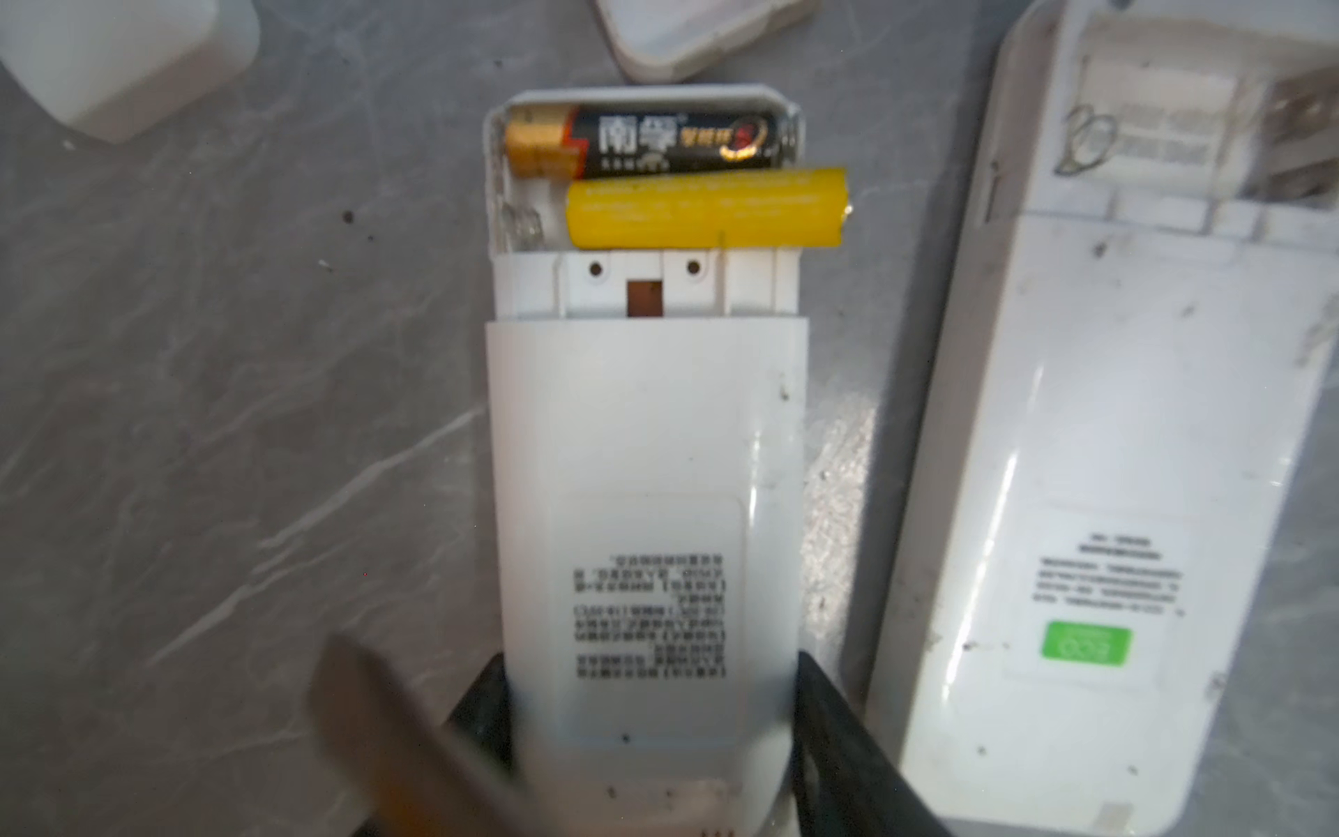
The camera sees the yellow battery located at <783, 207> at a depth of 6.9 centimetres.
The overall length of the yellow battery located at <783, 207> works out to 4.3 centimetres.
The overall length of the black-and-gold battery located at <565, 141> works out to 4.4 centimetres.
